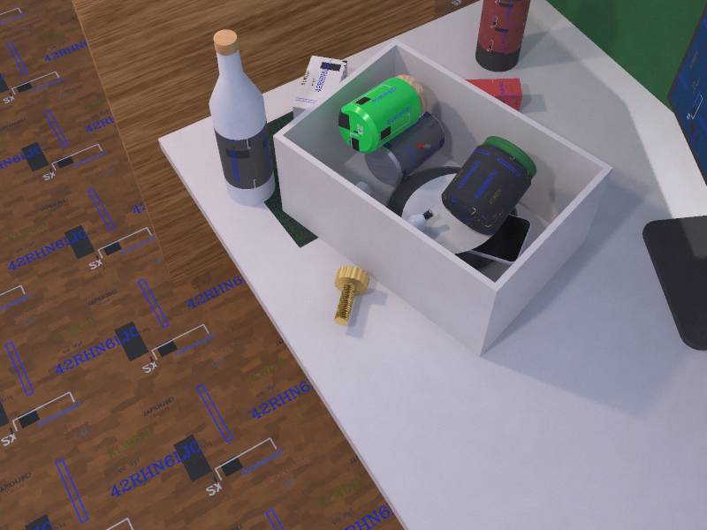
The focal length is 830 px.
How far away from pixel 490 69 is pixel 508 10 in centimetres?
13.0

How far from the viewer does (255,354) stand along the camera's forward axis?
210.2 cm

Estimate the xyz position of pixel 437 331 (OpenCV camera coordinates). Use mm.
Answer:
(118, 94, 1162)

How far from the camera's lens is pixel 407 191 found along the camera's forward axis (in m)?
1.255

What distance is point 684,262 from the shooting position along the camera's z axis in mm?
1211

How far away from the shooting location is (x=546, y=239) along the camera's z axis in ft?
3.422

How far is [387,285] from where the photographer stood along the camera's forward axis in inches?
47.06

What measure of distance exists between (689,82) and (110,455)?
58.44 inches

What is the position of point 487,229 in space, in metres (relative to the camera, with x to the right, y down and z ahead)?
(0.177, -0.047, 1.093)

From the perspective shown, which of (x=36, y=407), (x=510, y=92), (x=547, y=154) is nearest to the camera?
(x=547, y=154)

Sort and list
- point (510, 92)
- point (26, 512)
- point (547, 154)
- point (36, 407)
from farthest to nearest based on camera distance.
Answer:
point (36, 407)
point (26, 512)
point (510, 92)
point (547, 154)

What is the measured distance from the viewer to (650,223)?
1250 mm

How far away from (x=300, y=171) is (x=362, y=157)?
20.7cm

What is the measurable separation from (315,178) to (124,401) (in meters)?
1.131

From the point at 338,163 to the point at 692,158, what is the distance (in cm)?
57.1

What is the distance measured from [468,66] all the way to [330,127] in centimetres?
35.6

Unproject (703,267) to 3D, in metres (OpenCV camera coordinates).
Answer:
(0.510, 0.003, 1.207)

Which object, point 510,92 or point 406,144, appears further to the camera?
point 510,92

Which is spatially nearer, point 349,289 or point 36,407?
point 349,289

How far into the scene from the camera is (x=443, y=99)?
124.4 centimetres

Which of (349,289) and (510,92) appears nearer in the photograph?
(349,289)

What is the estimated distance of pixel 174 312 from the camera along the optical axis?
2.173 metres

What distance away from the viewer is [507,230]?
1.176 meters
